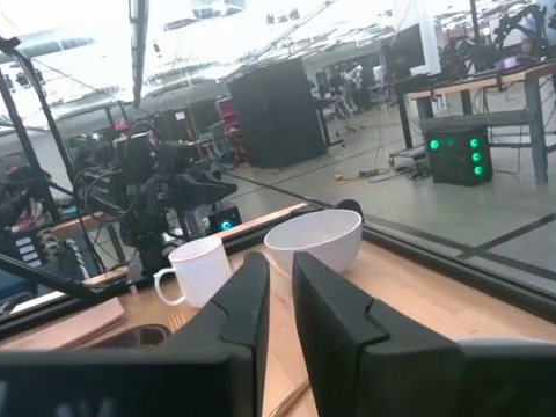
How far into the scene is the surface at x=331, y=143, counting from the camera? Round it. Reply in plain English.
The surface at x=331, y=143 has a depth from the camera of 499 cm.
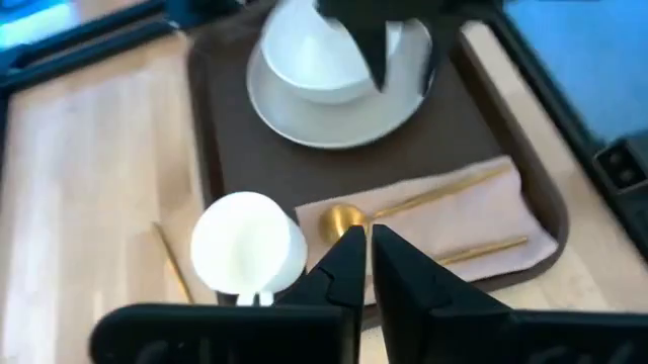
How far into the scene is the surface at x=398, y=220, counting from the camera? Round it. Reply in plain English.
The surface at x=398, y=220 has a depth from the camera of 34 cm.
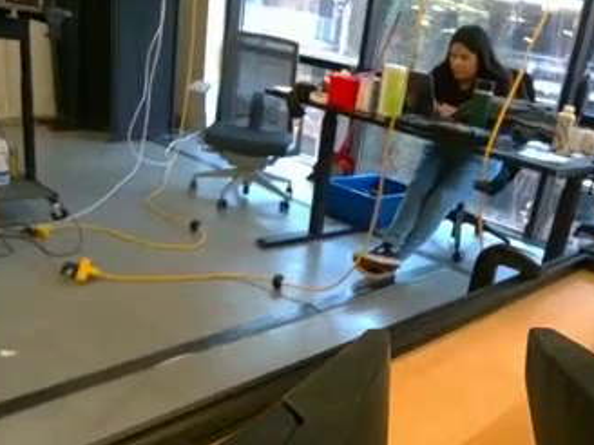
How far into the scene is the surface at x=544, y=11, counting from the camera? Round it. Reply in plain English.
The surface at x=544, y=11 has a depth from the camera of 321 cm.
